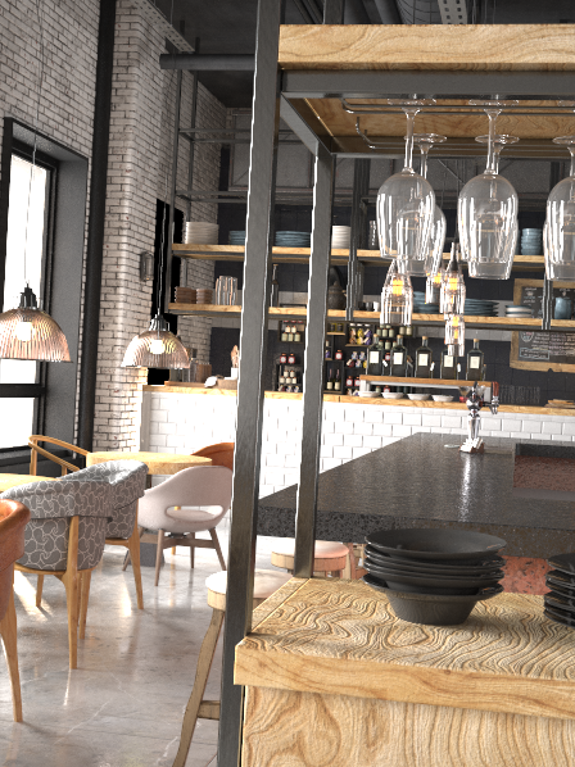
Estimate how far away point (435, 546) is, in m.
2.034
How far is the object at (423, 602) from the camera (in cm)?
207.3
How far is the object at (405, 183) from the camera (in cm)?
194.2
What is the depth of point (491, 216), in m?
2.148
